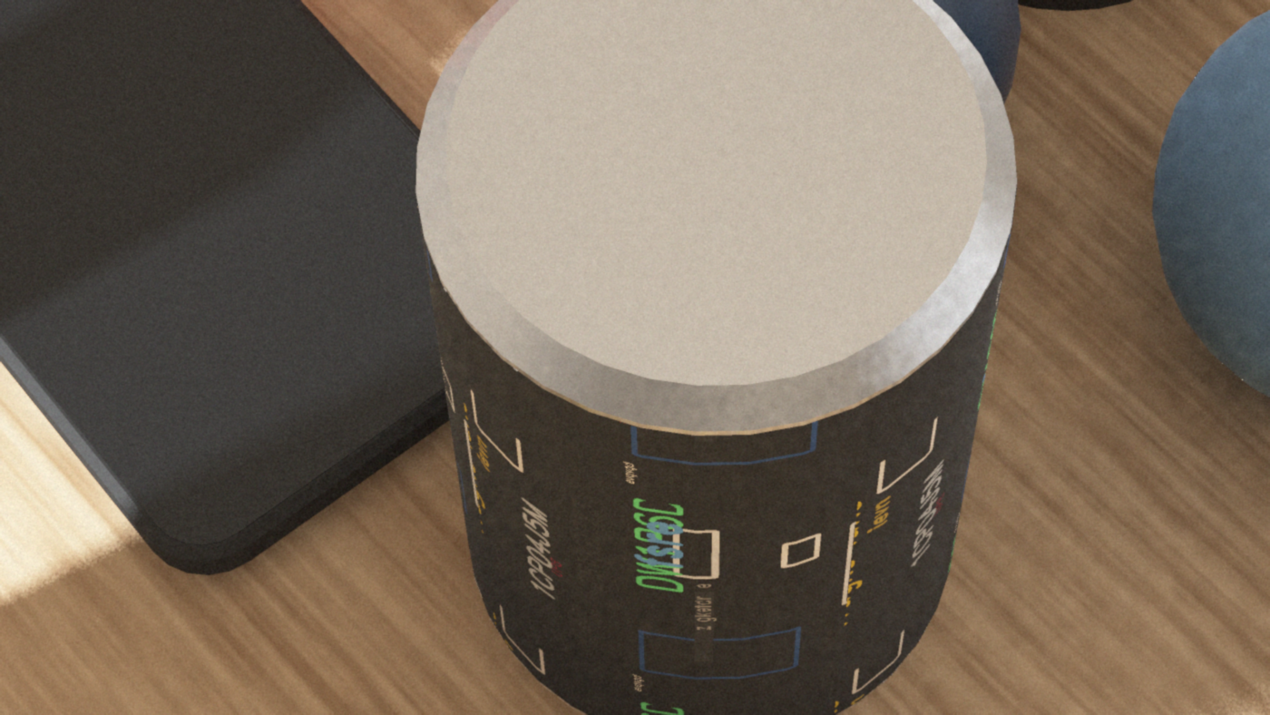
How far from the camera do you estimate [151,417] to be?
46.9 centimetres

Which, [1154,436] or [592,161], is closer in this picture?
[592,161]

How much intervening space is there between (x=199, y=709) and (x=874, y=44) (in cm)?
15.3

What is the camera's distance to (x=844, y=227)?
0.36 metres

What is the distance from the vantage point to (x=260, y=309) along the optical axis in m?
0.48

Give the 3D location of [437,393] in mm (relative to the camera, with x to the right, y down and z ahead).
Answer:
(-31, 6, 471)

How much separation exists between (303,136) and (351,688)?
9.4 centimetres

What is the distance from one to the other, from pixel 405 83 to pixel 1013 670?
143 mm

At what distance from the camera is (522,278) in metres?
0.36

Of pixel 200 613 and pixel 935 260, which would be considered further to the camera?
pixel 200 613

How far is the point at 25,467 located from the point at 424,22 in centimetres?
10.3

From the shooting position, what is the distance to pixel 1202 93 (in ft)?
1.47

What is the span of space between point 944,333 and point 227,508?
0.14 meters

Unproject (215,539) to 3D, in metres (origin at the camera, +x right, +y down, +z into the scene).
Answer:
(-0.063, 0.027, 0.459)

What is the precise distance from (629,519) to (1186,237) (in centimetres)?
10.9

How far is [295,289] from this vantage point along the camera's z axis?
48.0cm

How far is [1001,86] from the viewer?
46.6cm

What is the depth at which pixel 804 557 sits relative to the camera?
392mm

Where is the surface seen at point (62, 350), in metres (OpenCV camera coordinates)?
(-0.090, -0.001, 0.475)

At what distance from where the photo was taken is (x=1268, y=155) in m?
0.43
